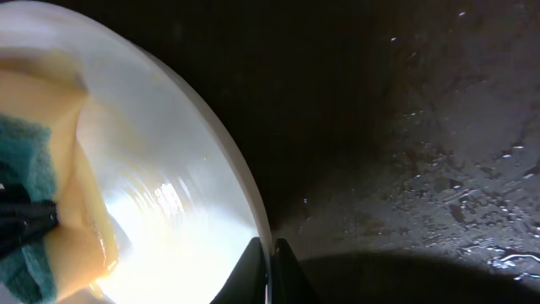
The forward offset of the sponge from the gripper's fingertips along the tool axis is 4.4 cm.
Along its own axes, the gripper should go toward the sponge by 11.8 cm left and 0.7 cm up.
